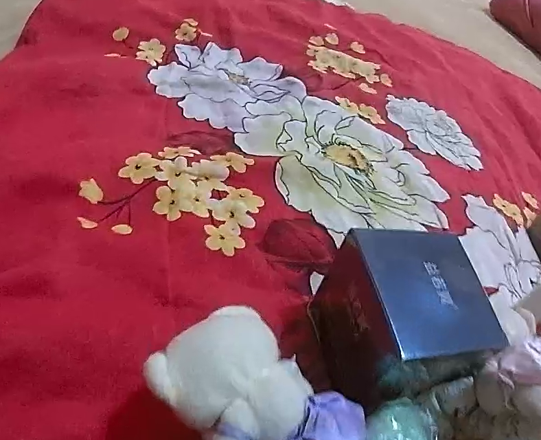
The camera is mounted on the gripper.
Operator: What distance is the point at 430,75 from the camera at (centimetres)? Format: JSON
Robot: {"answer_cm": 50.3}
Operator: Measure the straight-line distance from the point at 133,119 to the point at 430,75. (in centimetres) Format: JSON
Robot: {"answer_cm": 37.8}
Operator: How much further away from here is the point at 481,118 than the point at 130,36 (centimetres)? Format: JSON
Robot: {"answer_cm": 8.2}
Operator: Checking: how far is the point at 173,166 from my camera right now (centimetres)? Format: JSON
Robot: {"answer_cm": 27.8}
